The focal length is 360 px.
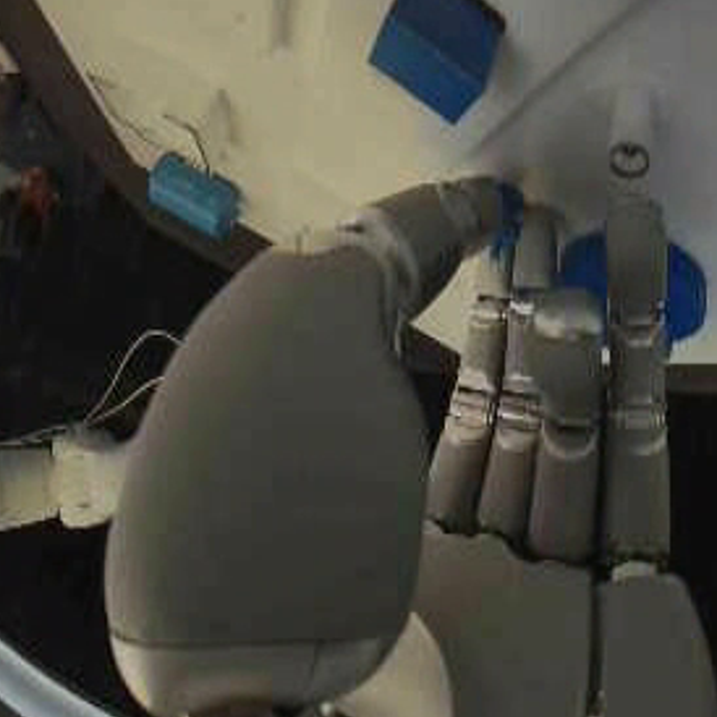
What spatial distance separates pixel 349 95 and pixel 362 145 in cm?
2.3

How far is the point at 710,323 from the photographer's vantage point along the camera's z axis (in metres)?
0.106

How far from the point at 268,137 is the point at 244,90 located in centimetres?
2.7

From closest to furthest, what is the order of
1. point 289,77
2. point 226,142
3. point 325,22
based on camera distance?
point 325,22 → point 289,77 → point 226,142

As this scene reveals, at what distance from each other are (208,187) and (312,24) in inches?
6.21

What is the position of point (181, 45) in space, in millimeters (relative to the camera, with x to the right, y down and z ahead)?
(-69, -91, 105)

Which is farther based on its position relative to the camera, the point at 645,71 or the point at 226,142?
the point at 226,142

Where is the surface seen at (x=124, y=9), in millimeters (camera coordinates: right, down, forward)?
(-92, -101, 93)

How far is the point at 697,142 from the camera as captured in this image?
53 millimetres

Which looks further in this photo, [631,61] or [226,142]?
[226,142]

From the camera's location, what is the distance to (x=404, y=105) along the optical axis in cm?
9.3

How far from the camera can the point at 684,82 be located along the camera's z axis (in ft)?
0.146

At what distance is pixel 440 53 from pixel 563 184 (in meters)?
0.064

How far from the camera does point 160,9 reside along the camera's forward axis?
0.291ft

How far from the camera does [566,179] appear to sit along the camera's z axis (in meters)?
0.090

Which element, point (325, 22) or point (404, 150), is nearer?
point (325, 22)

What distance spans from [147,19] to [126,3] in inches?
0.41

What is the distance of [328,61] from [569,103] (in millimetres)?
68

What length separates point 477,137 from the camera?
0.088m

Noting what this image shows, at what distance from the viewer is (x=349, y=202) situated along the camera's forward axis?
0.172 metres

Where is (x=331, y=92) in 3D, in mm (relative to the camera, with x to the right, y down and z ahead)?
(-10, -69, 104)

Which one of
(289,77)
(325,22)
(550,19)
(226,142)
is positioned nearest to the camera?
(550,19)

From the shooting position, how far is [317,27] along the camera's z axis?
3.23 inches
